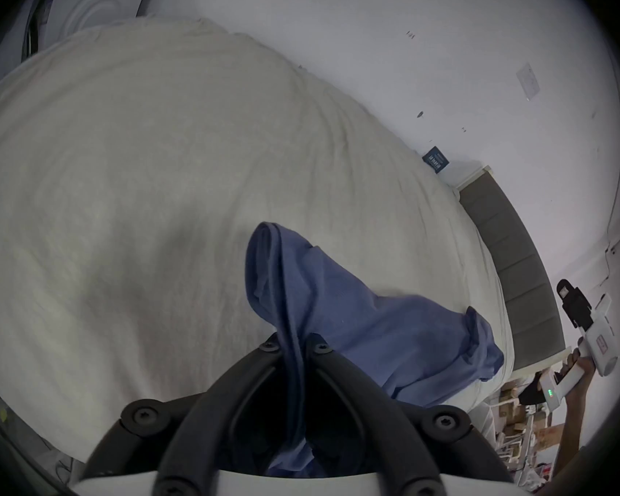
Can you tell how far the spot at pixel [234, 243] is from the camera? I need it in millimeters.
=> Approximately 165 millimeters.
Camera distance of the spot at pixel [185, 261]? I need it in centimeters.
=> Approximately 13.6 centimeters.
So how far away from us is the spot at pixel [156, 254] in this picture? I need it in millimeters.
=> Approximately 124 millimeters.
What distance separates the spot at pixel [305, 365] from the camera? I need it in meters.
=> Approximately 0.083 meters.
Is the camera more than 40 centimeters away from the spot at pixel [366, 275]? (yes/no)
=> No.
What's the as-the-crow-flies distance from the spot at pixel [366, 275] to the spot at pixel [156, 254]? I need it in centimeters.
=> Approximately 21.8 centimeters.
